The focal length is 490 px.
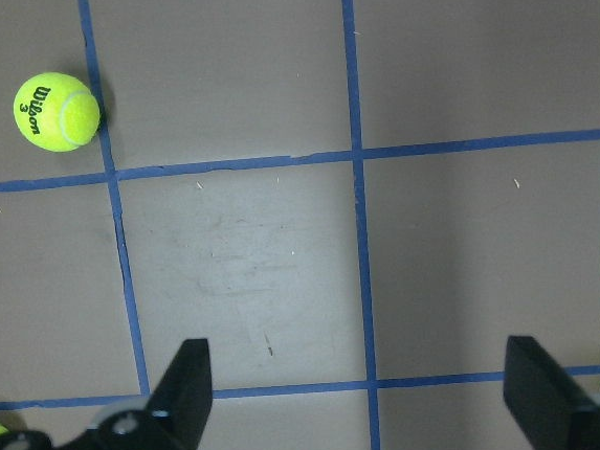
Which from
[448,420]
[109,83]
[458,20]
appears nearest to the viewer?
[458,20]

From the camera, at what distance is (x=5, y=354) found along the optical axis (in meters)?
0.527

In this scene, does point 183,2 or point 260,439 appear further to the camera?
point 260,439

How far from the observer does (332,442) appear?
521mm

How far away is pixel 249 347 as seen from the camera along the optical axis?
19.97 inches

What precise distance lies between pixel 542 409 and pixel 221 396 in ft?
1.474

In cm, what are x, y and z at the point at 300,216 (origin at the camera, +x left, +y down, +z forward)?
(0.0, -0.9, 47.8)

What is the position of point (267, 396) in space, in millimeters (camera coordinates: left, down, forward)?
(34, 180, 516)

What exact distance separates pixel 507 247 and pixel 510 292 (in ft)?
0.152

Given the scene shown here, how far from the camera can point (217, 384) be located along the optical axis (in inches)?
20.38

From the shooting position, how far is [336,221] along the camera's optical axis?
18.74 inches

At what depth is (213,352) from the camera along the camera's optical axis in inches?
20.11

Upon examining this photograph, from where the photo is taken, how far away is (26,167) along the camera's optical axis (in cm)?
48.7

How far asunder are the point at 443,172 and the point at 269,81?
0.603 ft

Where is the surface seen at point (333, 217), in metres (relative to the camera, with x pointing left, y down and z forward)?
(-0.033, -0.008, 0.475)

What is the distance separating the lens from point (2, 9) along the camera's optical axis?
460 mm

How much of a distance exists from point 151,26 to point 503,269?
40.4cm

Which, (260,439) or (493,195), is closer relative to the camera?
(493,195)

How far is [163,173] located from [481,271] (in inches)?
12.75

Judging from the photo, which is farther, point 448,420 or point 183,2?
point 448,420

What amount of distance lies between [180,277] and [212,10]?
0.837 ft

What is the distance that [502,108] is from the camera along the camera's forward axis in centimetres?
44.5

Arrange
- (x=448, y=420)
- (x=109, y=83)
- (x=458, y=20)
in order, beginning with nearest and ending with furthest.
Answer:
1. (x=458, y=20)
2. (x=109, y=83)
3. (x=448, y=420)
